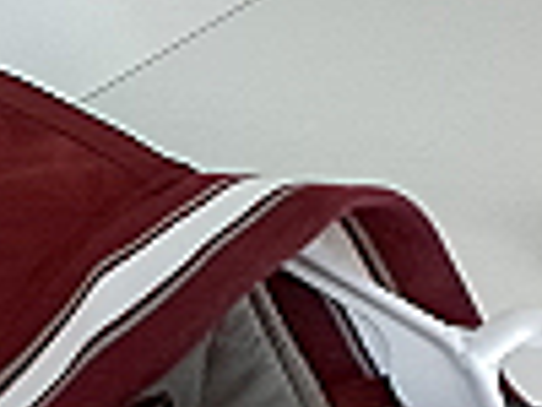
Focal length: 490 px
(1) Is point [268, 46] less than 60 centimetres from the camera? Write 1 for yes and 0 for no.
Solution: 1
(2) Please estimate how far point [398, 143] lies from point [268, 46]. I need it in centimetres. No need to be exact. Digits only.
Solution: 10
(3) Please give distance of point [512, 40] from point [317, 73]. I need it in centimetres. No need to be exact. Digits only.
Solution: 11
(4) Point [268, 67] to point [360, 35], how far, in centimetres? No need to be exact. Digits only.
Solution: 6
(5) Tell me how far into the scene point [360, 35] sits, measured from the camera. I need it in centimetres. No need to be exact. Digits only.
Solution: 29
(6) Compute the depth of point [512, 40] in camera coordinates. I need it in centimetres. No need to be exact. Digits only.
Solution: 28
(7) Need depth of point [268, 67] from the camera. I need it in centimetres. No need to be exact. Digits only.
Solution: 29
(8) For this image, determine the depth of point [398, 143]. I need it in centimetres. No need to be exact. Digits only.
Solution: 26
